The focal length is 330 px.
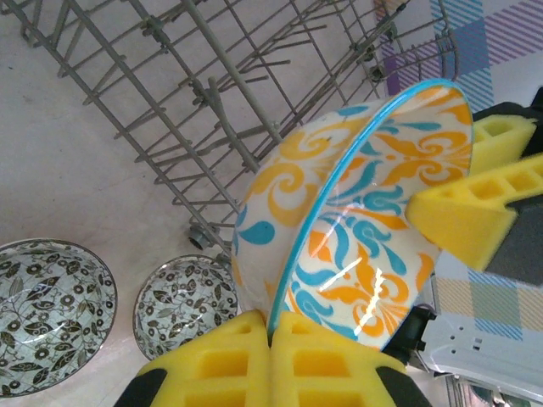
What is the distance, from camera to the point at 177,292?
0.389 m

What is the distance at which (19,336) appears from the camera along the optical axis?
0.921 feet

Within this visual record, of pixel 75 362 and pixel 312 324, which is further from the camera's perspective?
pixel 75 362

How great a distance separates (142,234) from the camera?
1.222 ft

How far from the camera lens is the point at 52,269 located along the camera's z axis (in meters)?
0.295

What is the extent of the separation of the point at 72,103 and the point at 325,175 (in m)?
0.342

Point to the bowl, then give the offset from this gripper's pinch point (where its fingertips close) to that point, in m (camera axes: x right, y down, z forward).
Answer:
(356, 229), offset (0.044, -0.023, 0.074)

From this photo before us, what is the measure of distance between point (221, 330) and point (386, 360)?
0.036 meters

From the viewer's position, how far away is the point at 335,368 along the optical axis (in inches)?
2.77

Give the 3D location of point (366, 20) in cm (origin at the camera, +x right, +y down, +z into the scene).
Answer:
(18.3, -33.9, 60.8)

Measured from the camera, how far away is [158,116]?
0.387m

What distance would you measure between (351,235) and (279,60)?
0.407 m

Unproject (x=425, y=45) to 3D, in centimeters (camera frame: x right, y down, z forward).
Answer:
(32.1, -32.3, 66.8)

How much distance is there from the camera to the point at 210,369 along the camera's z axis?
0.233ft

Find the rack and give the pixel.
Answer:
(212, 93)

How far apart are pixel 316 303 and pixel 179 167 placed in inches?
11.54

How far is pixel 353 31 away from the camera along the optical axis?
0.585 metres

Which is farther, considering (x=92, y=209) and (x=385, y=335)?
(x=92, y=209)

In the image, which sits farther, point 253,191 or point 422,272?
point 422,272
